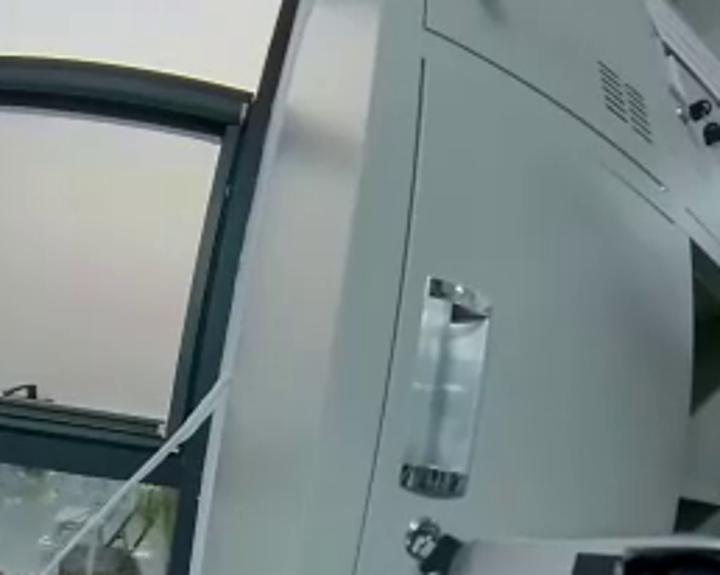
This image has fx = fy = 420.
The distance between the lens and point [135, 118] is one thousand fifteen millimetres.
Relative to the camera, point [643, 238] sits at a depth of three hundred twenty-eight millimetres.
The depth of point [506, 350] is two hundred thirty-three millimetres.
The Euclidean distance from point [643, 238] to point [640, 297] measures fifty-three millimetres.
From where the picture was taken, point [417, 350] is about two hundred eight millimetres away.
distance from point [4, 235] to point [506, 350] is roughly one thousand one hundred seventy-six millimetres
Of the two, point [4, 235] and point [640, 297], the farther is point [4, 235].
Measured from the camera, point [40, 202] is nine hundred twenty-seven millimetres away.
